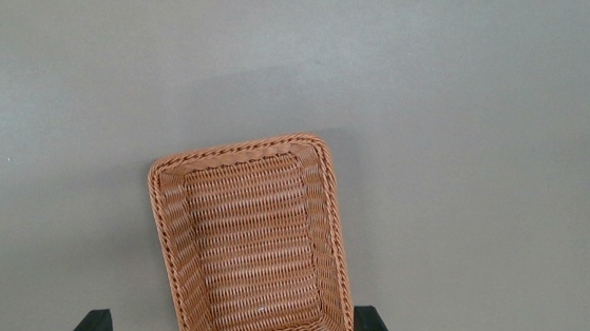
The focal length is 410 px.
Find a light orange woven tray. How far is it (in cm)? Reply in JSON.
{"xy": [245, 211], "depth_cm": 60.1}
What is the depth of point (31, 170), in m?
0.59
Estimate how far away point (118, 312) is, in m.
0.63
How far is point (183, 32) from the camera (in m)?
0.56
